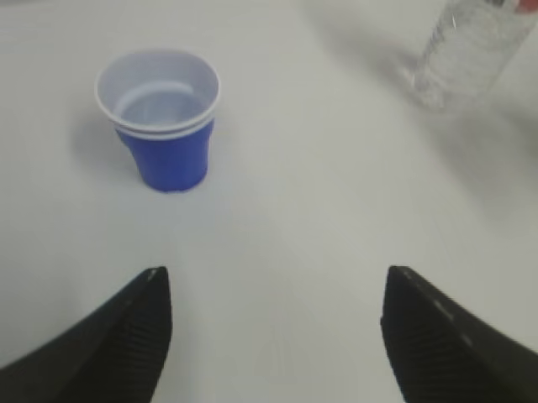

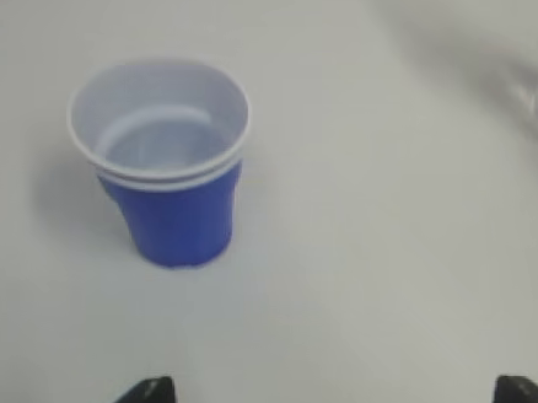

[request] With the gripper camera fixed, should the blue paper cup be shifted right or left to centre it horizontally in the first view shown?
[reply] right
